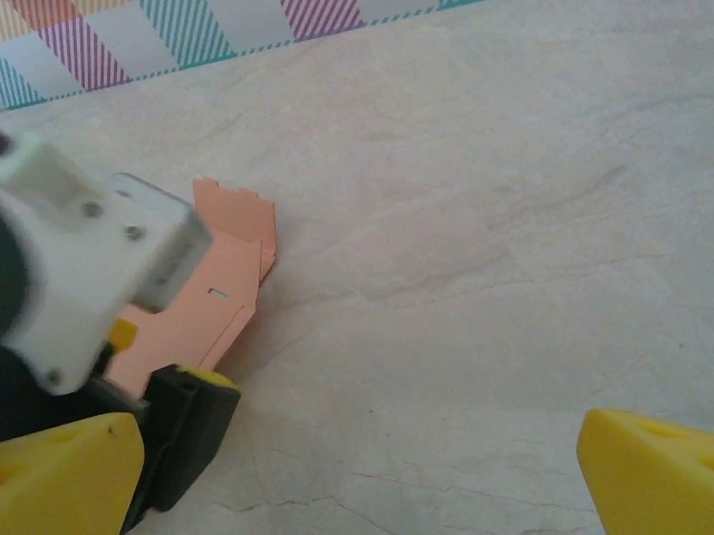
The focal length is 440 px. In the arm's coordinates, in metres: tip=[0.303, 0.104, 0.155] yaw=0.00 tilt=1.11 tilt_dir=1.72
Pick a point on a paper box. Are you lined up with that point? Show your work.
Paper box: pixel (218, 295)
Spot straight below the gripper: (444, 518)
Offset right in the image ≈ -0.148 m
Offset up in the image ≈ 0.149 m
Image right, in the arm's axes = (cos(yaw), sin(yaw)) = (cos(0.00), sin(0.00)) = (1.000, 0.000)
Image up, in the arm's axes = (-sin(yaw), cos(yaw)) = (0.000, 1.000)
Move = offset right × image right + offset up × image up = -0.148 × (1.000, 0.000) + 0.149 × (0.000, 1.000) = (-0.148, 0.149) m
Target = tip + move = (0.303, 0.104) + (-0.148, 0.149) = (0.155, 0.253) m
Length of the move = √((-0.148)² + 0.149²) = 0.210 m
Lined up (within 0.02 m)? 0.210 ≥ 0.02, so no
